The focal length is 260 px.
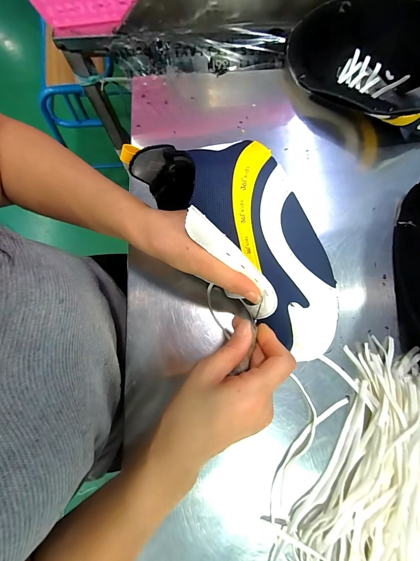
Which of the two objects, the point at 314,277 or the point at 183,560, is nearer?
the point at 314,277

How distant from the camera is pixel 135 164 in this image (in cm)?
23.6

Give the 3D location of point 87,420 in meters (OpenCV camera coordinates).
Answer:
(-0.096, 0.110, 0.204)

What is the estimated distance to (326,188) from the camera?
1.221 ft

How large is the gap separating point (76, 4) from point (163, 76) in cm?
14.8

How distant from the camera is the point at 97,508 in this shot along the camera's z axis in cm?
22.0

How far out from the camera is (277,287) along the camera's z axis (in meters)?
0.23

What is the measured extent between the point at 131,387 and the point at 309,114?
499mm

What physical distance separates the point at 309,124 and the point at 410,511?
1.674ft

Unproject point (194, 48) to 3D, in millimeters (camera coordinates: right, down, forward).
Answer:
(-24, -367, 414)

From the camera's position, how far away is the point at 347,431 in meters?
0.31

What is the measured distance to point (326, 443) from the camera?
0.31 metres

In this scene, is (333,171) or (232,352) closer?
(232,352)

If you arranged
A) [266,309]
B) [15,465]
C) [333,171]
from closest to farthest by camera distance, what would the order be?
[15,465], [266,309], [333,171]

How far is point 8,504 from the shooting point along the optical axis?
0.15 m

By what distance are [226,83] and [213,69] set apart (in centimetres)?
3.1

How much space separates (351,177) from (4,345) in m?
0.45

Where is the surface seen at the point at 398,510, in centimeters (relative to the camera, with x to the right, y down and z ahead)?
(19.6, 24.0, 27.3)

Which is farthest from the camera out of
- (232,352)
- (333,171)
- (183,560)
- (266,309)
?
(333,171)

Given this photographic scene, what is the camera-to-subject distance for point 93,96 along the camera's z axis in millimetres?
529

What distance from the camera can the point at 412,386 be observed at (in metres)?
0.29

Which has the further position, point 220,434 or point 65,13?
point 65,13

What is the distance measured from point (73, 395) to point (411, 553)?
37.2 centimetres
